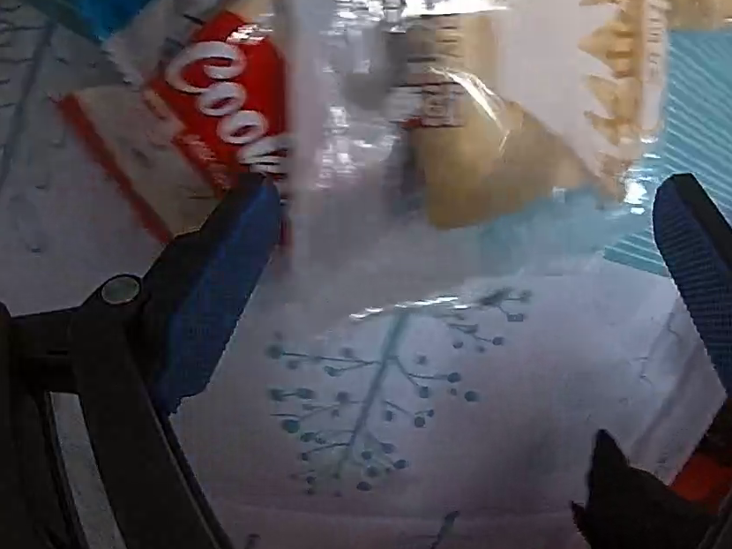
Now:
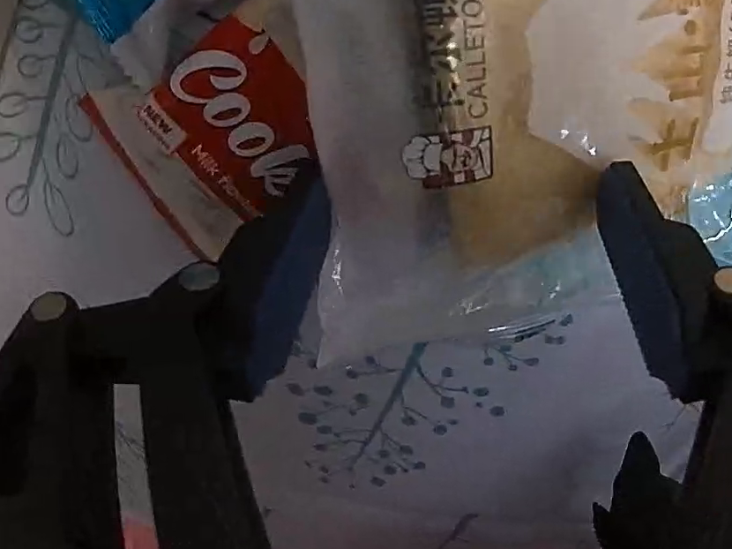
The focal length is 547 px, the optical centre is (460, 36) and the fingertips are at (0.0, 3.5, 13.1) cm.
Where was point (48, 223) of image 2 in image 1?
[15, 239]
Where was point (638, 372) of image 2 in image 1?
[589, 347]
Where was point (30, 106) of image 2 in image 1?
out of view
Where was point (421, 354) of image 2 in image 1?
[396, 344]
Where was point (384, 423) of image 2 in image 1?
[366, 421]
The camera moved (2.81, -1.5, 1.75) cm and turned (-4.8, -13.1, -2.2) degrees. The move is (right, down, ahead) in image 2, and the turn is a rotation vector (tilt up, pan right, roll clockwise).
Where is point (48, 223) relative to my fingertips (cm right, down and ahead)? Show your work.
Same point in image 1: (15, 239)
Lens distortion: significant, but it mostly cancels in the depth
Without the rotation = (15, 239) rotated by (4.8, 13.1, 2.2) degrees = (195, 152)
Parallax in x = 195 − 48 = 147 px
Pixels from centre = 195 − 460 = -265 px
Depth = (focal length × move right − pixels from centre × move ahead) ÷ parallax = (547 × 2.81 − (-265) × 1.75) ÷ 147 = (1537.07 − (-463.75)) ÷ 147 = 2000.82 ÷ 147 = 13.6 cm
Right of the camera ≈ -13.8 cm
Down from the camera ≈ 6.3 cm
Offset = (right, down, depth) − fingertips = (-13.8, 6.3, 13.6) − (0.0, 3.5, 13.1) = (-13.8, 2.8, 0.5) cm
Between the fingers? no
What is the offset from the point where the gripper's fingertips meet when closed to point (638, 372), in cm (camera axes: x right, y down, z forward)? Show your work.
Same point in image 1: (589, 347)
Lens distortion: too large to triangulate
Depth ≈ 18.9 cm
Right of the camera ≈ 7.5 cm
Down from the camera ≈ 14.1 cm
Offset = (right, down, depth) − fingertips = (7.5, 14.1, 18.9) − (0.0, 3.5, 13.1) = (7.5, 10.6, 5.8) cm
Between the fingers? no
